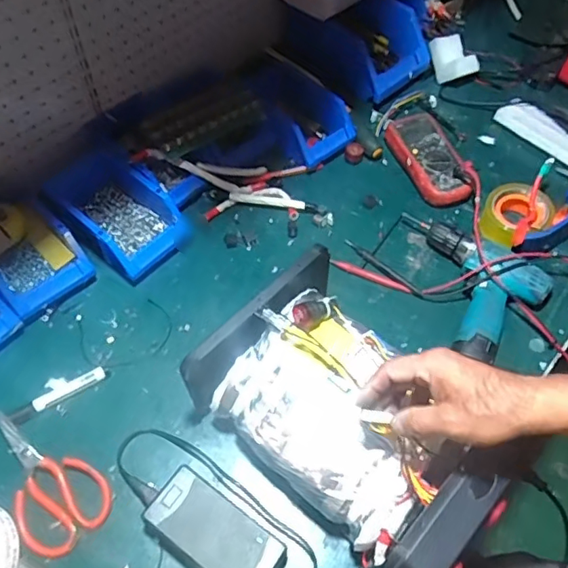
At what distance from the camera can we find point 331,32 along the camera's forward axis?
910 mm

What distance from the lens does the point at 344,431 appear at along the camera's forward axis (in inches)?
22.06

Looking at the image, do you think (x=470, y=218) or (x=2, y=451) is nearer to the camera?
(x=2, y=451)

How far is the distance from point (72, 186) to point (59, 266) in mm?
134

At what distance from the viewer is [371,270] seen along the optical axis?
79.6 cm

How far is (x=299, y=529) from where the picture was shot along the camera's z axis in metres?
0.615

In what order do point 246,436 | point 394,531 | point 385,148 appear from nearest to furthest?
point 394,531
point 246,436
point 385,148

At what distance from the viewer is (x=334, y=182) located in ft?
2.865

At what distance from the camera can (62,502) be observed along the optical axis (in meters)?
0.609

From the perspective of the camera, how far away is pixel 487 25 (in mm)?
1076

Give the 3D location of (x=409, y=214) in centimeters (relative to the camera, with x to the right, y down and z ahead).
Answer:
(20.0, -11.1, 85.5)

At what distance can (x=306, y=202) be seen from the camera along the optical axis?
2.763 feet

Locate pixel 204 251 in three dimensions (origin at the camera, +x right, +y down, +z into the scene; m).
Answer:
(-0.119, -0.048, 0.802)

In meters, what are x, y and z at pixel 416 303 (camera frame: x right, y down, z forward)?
(0.191, 0.029, 0.774)

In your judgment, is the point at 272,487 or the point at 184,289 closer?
the point at 272,487

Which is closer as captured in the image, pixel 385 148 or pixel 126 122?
pixel 126 122

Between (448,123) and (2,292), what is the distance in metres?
0.773

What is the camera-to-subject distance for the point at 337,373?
23.06 inches

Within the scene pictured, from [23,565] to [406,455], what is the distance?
1.384 ft

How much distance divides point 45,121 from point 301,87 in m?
0.409

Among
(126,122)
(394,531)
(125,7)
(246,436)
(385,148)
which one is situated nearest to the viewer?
(394,531)

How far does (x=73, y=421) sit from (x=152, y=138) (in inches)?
16.45

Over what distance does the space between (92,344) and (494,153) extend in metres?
0.762
